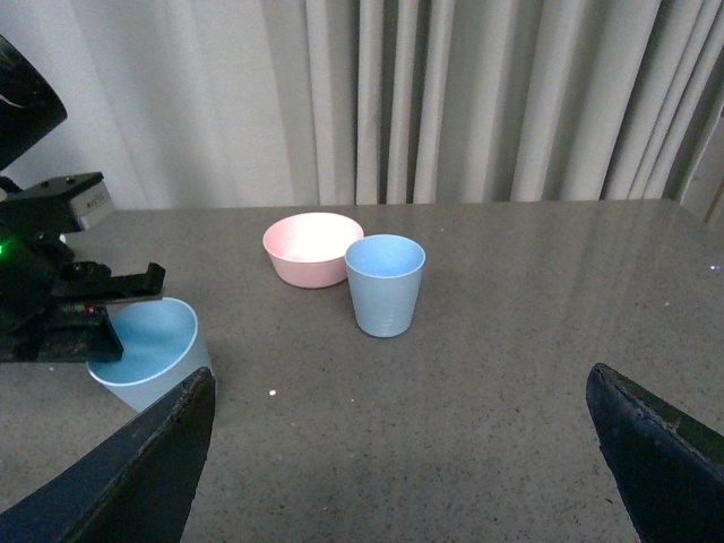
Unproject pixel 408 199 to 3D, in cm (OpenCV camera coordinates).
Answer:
(7.5, -12.5, 73.0)

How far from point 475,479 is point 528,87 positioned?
1.790 feet

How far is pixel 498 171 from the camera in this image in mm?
718

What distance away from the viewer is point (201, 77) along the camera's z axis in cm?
61.8

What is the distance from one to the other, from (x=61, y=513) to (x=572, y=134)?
2.452ft

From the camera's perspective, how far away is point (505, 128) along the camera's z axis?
0.67 meters

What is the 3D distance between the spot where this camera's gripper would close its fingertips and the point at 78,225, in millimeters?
237

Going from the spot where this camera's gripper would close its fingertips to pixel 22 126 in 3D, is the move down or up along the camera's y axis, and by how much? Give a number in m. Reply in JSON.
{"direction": "up", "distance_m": 0.099}

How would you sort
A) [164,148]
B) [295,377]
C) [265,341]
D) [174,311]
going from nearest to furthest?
[174,311], [295,377], [265,341], [164,148]

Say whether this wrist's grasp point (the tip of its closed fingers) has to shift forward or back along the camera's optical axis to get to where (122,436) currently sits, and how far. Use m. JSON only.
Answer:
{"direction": "back", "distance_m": 0.025}

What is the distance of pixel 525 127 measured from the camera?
66.4 cm

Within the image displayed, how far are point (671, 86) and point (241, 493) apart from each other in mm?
698

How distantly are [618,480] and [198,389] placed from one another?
3.41 inches

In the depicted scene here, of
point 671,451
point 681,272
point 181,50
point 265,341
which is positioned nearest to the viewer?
point 671,451

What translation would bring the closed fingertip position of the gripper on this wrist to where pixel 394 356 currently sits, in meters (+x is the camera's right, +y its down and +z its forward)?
(0.022, 0.054, 0.328)

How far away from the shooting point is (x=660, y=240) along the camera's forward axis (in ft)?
2.02

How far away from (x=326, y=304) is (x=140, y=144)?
407 millimetres

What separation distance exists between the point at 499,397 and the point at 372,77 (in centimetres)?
44.3

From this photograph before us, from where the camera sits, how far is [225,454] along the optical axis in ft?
1.12

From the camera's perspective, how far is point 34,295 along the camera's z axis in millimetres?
267

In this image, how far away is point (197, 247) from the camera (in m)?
0.61

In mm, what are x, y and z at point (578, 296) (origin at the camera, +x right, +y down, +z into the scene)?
(244, 23, 506)

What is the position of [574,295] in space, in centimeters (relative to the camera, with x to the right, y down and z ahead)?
(24.0, 2.2, 50.9)

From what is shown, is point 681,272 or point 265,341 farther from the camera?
point 681,272

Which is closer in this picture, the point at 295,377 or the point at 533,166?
the point at 295,377

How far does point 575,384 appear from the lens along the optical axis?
397 millimetres

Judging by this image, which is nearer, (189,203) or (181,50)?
(181,50)
